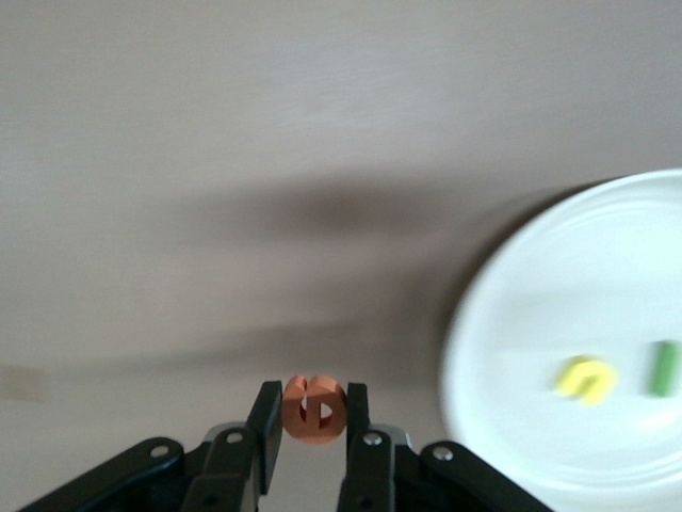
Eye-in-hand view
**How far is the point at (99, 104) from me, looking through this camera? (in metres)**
0.207 m

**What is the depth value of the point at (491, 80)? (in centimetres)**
19.7 cm

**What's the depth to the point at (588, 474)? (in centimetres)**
23.7 cm

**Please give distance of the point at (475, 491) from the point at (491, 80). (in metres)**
0.177 m

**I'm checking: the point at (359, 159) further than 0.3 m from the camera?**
no

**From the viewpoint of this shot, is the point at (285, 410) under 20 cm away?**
yes

